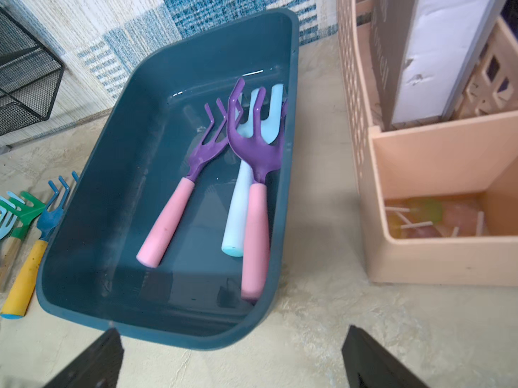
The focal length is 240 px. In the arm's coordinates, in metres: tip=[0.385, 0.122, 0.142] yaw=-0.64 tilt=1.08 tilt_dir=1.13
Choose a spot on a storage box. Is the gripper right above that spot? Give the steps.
Storage box: at (508, 154)
Going straight down, the gripper lands at: (288, 365)
Offset right in the picture ≈ 0.156 m
Offset up in the picture ≈ 0.097 m
Picture right, in the arm's axes = (cos(yaw), sin(yaw)) = (cos(-0.64), sin(-0.64)) = (0.802, -0.597)
Picture up, in the arm's axes = (-sin(yaw), cos(yaw)) = (0.597, 0.802)
Move = offset right × picture right + offset up × picture up = 0.156 × (0.802, -0.597) + 0.097 × (0.597, 0.802) = (0.183, -0.015) m
Target = tip + move = (0.385, 0.122) + (0.183, -0.015) = (0.568, 0.107) m
Length of the move = √(0.183² + (-0.015)²) = 0.184 m
Lined up (within 0.02 m)? 0.184 ≥ 0.02, so no
